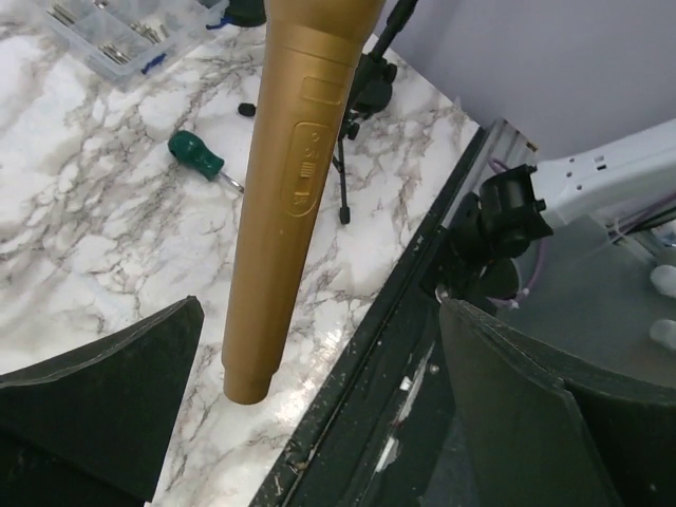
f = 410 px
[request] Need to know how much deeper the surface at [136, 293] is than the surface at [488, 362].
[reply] The surface at [136, 293] is farther by 0.289 m.
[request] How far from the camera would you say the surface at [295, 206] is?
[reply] 0.168 m from the camera.
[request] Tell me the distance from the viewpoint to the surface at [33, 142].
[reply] About 0.405 m from the camera.
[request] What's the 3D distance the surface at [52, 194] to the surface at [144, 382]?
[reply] Roughly 0.381 m in a straight line.
